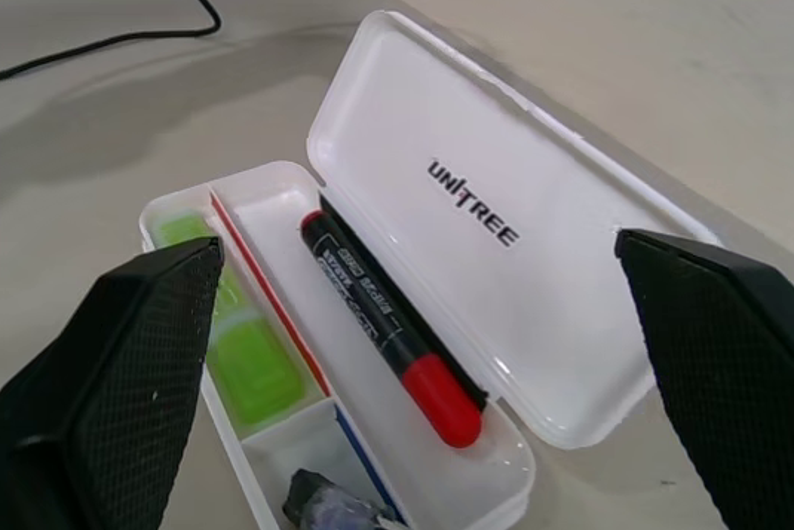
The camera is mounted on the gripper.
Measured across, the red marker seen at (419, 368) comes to 15 millimetres.
